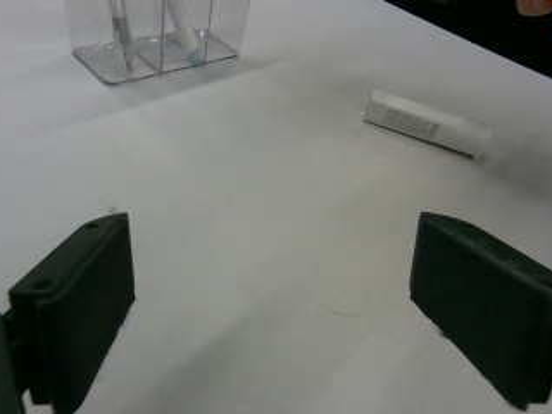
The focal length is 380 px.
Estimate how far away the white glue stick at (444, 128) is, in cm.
26.4
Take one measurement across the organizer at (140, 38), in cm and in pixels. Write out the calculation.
Actual size ~ 13.1 cm
Opposite edges: (71, 42), (240, 42)
Size in the image = 240 - 71 = 169 px
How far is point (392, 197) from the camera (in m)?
0.232
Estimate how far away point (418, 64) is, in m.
0.392
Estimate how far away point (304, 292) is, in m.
0.173
